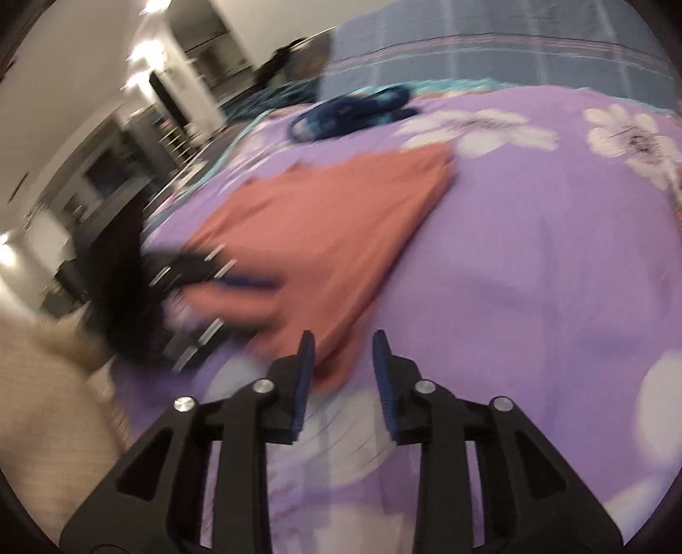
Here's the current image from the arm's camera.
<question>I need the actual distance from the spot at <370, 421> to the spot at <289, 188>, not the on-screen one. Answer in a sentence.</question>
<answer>They're about 341 mm apart.</answer>
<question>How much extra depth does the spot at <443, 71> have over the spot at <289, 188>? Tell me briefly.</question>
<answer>Estimated 258 mm.</answer>
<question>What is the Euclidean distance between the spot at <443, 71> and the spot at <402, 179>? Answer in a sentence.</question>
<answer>It comes to 741 mm.</answer>
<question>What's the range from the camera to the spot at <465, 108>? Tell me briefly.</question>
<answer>Depth: 398 mm.</answer>
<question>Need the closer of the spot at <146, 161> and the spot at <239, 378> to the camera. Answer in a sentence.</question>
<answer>The spot at <239, 378> is in front.</answer>
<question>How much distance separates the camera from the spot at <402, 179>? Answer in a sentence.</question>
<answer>It's about 257 mm away.</answer>
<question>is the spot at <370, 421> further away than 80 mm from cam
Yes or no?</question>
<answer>yes</answer>
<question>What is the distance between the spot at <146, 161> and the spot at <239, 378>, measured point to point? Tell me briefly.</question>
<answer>~5024 mm</answer>
